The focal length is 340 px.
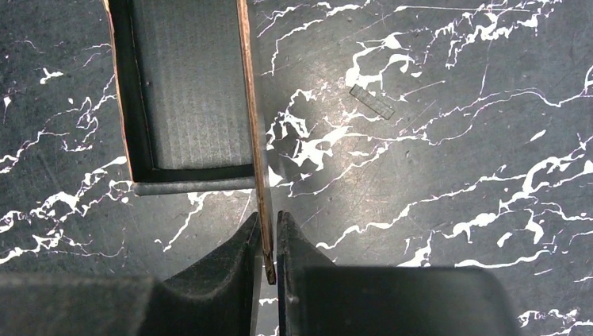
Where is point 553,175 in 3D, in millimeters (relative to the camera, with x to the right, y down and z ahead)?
(164, 5, 221)

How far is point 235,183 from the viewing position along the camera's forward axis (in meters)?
0.22

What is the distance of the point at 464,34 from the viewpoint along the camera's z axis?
20.9cm

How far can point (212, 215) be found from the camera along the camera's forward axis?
0.23m

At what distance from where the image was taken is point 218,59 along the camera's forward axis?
21.3 cm

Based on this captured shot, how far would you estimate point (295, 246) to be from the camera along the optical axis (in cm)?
10.0

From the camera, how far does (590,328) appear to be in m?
0.24

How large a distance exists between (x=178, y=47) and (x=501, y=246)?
24.5 cm

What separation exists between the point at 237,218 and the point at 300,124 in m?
0.07

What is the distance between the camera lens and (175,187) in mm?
216

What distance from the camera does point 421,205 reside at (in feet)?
0.74

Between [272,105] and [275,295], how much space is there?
13.0 cm

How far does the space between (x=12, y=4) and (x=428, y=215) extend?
0.29 metres

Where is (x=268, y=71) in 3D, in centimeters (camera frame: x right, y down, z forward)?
(-1.8, -6.0, 21.4)

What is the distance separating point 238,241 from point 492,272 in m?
0.20

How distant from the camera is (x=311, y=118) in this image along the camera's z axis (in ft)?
0.71

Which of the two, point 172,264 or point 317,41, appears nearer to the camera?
point 317,41

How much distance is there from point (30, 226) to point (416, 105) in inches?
10.72

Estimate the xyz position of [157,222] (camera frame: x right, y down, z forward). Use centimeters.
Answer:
(-9.5, 3.7, 23.0)
